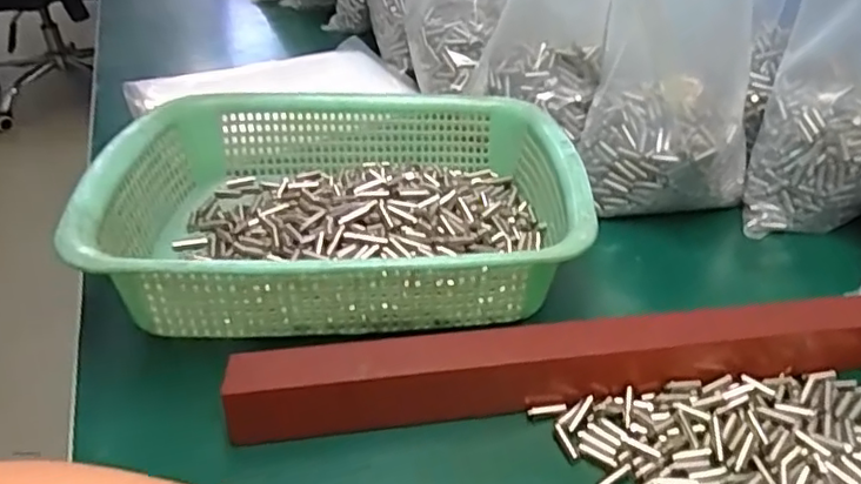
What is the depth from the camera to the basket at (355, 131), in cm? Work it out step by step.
Opposite edges: (60, 219), (598, 219)
Real size across the view: about 36.4 cm
Size in the image = 598 - 60 = 538 px
Focal length: about 670 px
Distance = focal length * real size / size in the image = 670 * 36.4 / 538 = 45.3 cm
